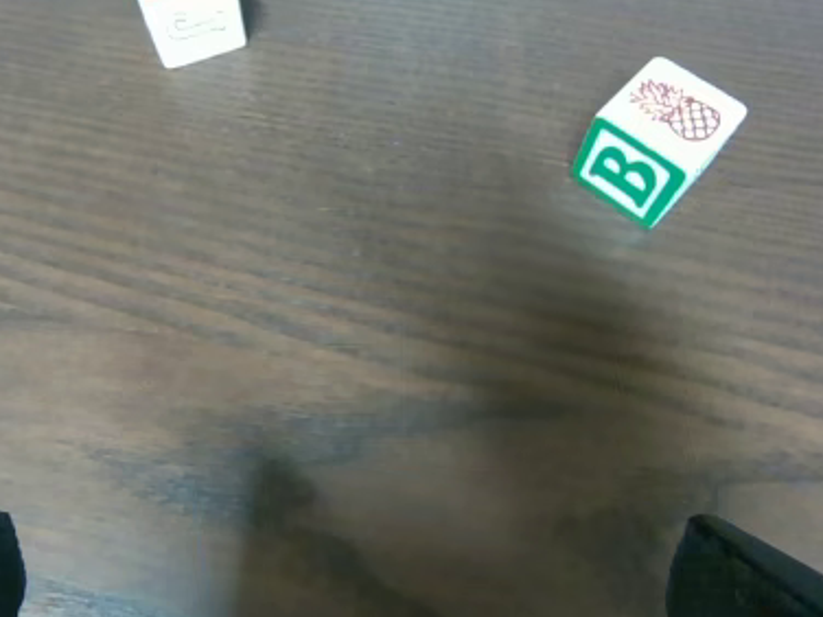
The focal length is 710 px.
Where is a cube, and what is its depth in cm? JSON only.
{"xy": [670, 117], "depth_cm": 19.2}
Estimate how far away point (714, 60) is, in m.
0.241
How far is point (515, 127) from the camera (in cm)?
23.0
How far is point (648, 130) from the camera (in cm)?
19.1
